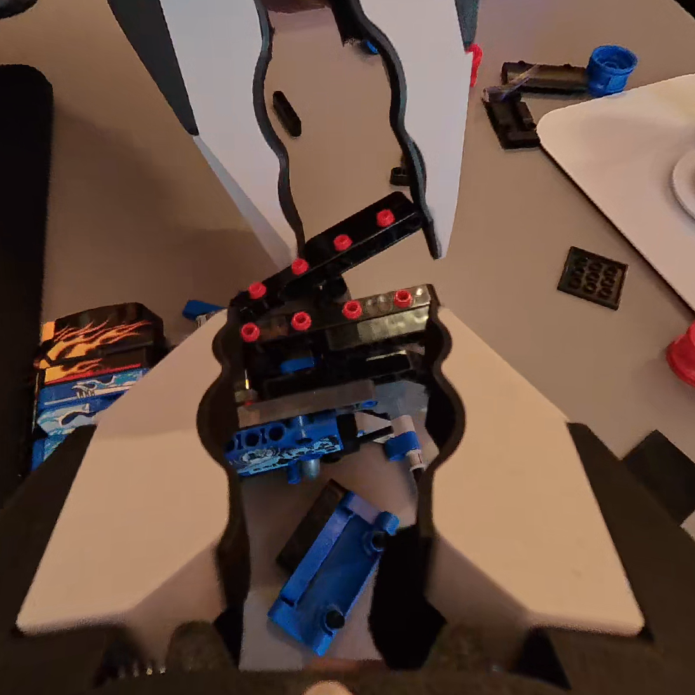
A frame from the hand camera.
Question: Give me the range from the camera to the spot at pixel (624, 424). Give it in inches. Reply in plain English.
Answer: The camera sees the spot at pixel (624, 424) at a depth of 9.4 in.

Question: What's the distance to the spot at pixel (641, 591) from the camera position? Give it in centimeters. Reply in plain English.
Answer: From the lens, the spot at pixel (641, 591) is about 6.5 cm away.

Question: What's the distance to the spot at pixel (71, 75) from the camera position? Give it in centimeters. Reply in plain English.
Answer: The estimated depth of the spot at pixel (71, 75) from the camera is 36.0 cm.

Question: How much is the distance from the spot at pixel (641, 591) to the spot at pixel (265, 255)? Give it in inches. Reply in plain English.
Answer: The distance from the spot at pixel (641, 591) to the spot at pixel (265, 255) is 9.8 in.

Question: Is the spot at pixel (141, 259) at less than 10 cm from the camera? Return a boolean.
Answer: false

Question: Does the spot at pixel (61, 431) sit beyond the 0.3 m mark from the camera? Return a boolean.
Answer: false

